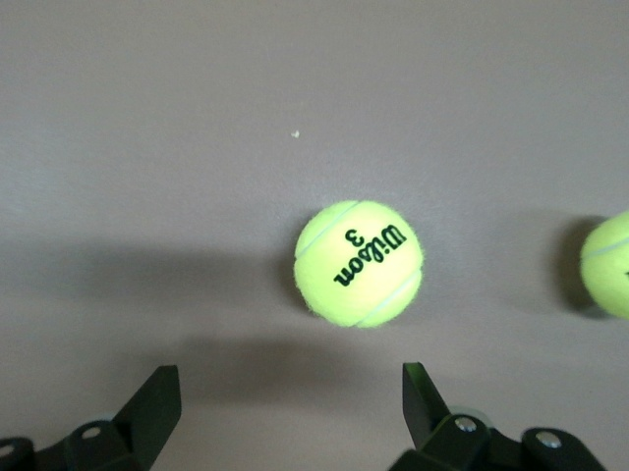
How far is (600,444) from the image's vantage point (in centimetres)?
24.4

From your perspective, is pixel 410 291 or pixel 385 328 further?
pixel 385 328

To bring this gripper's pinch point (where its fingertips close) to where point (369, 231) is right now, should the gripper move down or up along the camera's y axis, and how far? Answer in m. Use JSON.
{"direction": "up", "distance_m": 0.063}

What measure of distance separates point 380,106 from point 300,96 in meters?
0.051

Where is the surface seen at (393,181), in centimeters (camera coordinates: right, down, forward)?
(4.8, -3.5, 23.9)

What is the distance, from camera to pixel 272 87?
234mm

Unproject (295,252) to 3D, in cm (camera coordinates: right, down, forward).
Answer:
(-1.2, 0.9, 21.5)

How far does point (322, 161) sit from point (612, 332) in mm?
221

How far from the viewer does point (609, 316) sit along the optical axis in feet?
0.815

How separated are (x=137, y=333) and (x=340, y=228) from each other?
0.133 m

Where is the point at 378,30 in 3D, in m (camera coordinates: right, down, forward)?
(0.040, -0.132, 0.241)

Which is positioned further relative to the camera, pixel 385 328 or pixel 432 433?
pixel 385 328

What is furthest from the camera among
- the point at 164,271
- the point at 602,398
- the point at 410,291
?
the point at 602,398

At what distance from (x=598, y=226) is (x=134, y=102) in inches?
12.04

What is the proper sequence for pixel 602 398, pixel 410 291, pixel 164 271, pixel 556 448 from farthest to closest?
pixel 602 398, pixel 164 271, pixel 410 291, pixel 556 448

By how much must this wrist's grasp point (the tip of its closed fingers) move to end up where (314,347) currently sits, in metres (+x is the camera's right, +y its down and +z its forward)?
(0.009, 0.007, 0.067)

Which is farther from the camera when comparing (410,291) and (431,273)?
(431,273)

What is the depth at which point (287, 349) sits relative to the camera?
22.9 centimetres

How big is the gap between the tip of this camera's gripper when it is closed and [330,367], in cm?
7.2

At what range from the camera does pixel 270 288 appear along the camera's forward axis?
0.753 ft

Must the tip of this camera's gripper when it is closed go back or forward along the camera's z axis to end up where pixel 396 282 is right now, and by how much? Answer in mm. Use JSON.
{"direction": "forward", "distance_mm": 33}

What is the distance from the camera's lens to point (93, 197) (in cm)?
22.1

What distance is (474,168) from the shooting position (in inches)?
9.60

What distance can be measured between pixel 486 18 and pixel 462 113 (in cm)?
6.7

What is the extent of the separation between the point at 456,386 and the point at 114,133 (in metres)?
0.259

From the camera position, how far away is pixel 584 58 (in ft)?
0.831

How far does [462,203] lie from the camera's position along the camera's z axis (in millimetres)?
242
